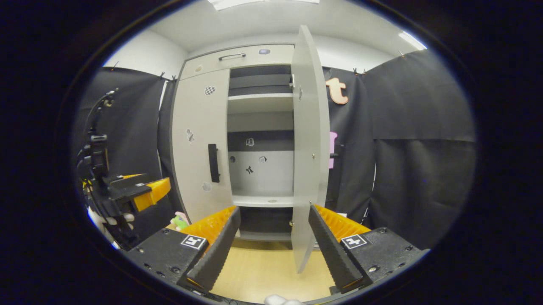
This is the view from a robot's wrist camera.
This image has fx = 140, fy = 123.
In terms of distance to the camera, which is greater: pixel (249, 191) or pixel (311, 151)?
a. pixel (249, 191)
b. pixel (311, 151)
a
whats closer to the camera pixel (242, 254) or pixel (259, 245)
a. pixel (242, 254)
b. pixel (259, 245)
a
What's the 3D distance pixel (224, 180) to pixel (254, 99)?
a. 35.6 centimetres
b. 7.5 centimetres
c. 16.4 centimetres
a
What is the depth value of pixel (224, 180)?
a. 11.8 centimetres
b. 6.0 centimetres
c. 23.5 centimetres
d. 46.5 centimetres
d
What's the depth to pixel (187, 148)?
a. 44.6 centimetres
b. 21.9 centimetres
a
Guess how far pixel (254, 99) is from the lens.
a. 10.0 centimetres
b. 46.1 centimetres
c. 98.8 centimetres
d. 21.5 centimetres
b
